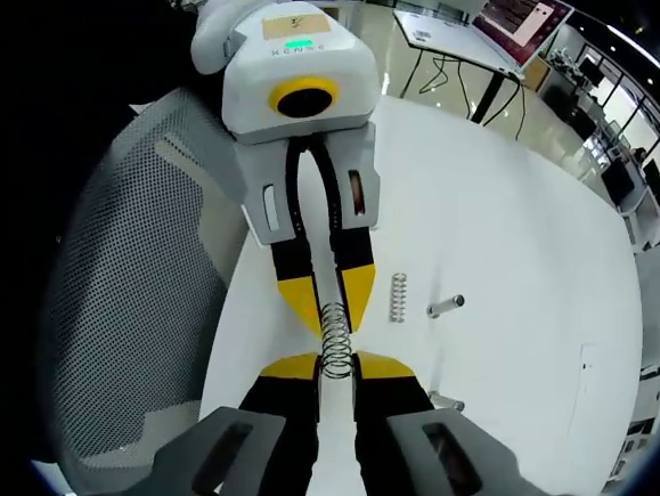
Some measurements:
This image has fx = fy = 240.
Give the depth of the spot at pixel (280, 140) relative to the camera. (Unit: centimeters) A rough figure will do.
12 centimeters.
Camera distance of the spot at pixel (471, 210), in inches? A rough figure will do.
12 inches.
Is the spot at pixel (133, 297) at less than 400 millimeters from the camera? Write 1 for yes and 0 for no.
1
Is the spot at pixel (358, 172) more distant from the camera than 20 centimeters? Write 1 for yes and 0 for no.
0
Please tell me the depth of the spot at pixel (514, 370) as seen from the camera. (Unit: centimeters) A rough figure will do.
21 centimeters.
